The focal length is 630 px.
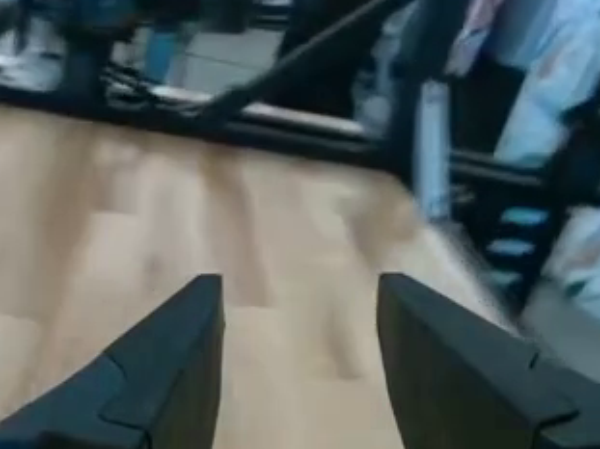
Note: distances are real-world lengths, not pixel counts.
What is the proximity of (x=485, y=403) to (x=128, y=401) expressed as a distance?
0.04 metres

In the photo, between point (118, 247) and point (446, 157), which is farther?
point (446, 157)

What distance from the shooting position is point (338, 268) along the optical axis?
50.8 cm

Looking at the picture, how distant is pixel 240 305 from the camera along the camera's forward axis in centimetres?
42.3

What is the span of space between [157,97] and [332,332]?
14.86 inches

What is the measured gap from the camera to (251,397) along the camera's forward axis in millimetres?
346

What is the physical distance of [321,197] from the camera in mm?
637

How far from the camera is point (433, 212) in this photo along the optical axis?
0.66m

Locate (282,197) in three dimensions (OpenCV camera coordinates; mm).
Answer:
(-18, -27, 611)

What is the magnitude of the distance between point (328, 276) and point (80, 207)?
20.4 centimetres

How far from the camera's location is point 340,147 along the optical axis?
719mm

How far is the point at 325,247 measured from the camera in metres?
0.54

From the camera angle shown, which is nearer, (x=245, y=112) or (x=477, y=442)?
(x=477, y=442)

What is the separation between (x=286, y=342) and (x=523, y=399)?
34.1cm

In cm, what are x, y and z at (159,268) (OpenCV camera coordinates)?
(-10.0, 3.1, 43.5)

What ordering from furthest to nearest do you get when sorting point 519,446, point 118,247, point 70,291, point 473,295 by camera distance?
point 473,295 → point 118,247 → point 70,291 → point 519,446

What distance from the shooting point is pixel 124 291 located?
40.0 cm

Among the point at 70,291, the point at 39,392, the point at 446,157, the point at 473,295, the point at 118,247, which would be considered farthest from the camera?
the point at 446,157

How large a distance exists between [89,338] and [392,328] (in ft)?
0.95

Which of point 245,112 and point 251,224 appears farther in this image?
point 245,112

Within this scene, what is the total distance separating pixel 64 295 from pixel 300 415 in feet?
0.53

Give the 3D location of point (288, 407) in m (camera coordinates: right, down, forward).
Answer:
(-0.007, 0.100, 0.347)

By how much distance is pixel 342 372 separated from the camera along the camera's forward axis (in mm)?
389
